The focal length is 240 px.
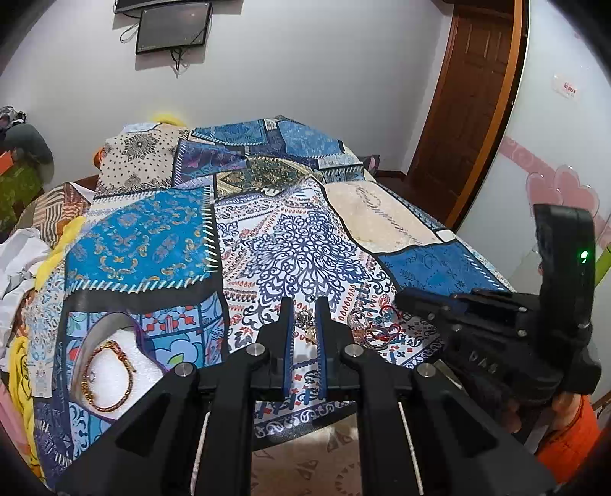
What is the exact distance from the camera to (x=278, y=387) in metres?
0.067

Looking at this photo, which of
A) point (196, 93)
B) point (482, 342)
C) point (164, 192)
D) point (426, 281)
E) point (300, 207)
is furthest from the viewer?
point (196, 93)

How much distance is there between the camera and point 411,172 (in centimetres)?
208.2

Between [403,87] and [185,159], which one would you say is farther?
[403,87]

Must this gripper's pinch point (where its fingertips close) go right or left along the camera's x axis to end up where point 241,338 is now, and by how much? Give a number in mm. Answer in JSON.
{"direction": "left", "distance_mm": 47}

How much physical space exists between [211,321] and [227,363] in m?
0.143

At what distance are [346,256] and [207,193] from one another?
0.297 m

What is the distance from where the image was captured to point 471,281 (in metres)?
0.260

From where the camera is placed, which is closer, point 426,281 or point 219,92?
point 426,281

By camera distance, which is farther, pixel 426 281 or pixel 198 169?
pixel 198 169

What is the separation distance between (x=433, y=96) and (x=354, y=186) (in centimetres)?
202.9

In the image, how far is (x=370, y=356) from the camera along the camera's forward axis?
0.076 metres

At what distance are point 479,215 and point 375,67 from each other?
1288 millimetres

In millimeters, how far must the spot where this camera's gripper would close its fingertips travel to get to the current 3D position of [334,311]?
67

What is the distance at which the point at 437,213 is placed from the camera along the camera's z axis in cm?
179.7

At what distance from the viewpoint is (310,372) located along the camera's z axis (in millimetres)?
149

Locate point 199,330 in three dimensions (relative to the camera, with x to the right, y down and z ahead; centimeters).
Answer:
(-9.8, 7.8, 19.0)

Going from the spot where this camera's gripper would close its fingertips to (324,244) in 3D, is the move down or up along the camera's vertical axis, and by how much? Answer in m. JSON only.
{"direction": "up", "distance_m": 0.036}

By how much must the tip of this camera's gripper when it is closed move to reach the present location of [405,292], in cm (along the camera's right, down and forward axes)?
(8.4, 0.4, 5.3)

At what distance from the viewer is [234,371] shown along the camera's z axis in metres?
0.067

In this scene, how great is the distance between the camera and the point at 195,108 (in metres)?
1.116

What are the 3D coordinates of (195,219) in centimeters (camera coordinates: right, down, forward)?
(-15.2, -3.6, 29.8)

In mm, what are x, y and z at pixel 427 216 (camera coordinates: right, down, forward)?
(230, -57, 401)

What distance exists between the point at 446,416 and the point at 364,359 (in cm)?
3.7

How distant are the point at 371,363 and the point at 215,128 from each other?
871 millimetres

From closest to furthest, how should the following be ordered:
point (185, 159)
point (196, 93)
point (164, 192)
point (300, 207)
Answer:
point (300, 207), point (164, 192), point (185, 159), point (196, 93)

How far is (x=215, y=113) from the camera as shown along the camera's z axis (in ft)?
3.932
